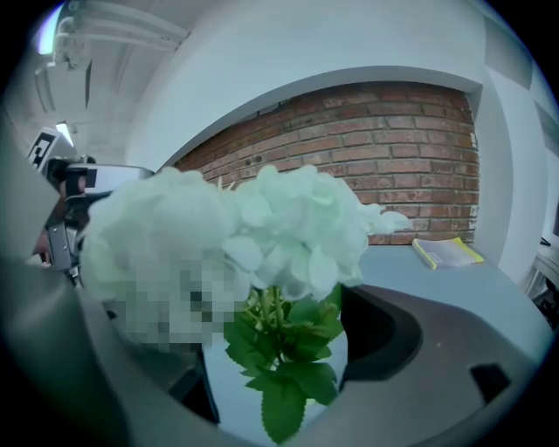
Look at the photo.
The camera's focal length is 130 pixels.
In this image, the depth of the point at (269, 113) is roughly 0.55 meters.
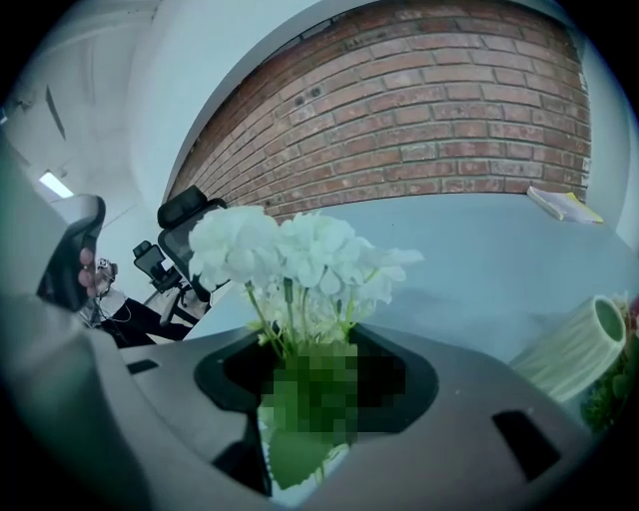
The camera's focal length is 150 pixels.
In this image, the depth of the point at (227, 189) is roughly 0.90 meters.
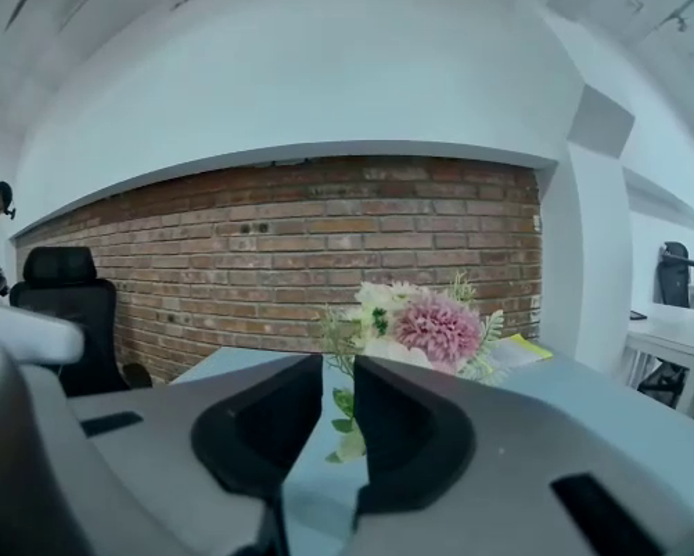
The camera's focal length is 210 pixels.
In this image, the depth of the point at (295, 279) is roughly 0.70 meters.
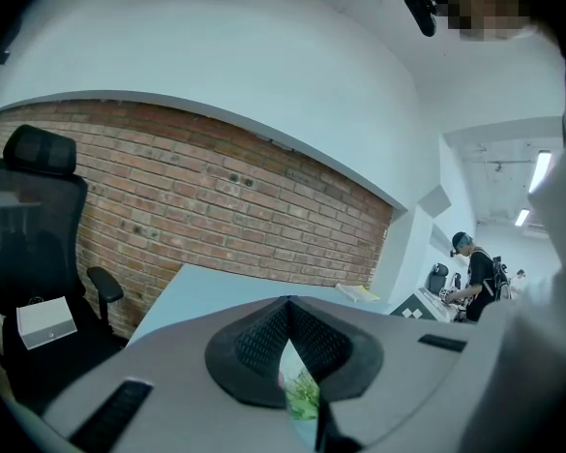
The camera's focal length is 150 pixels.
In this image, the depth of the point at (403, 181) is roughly 0.81 meters.
